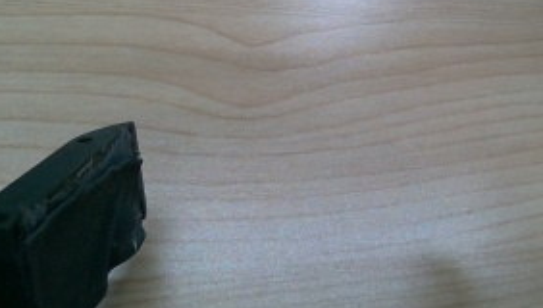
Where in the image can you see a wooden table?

<303, 45>

